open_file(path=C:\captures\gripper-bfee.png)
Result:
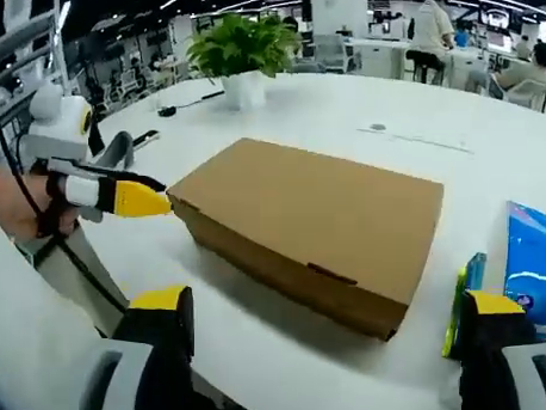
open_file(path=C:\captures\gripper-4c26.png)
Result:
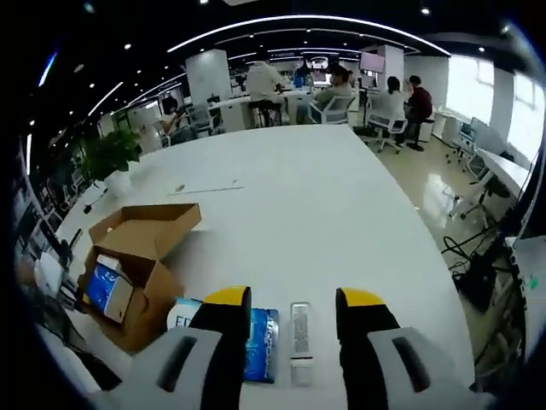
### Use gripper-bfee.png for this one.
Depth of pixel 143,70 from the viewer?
183.5 inches

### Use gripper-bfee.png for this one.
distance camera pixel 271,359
8.5 inches

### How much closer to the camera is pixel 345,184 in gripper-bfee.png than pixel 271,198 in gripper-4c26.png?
7.8 inches

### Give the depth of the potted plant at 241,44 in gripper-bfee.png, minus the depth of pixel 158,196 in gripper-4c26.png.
4.5 inches

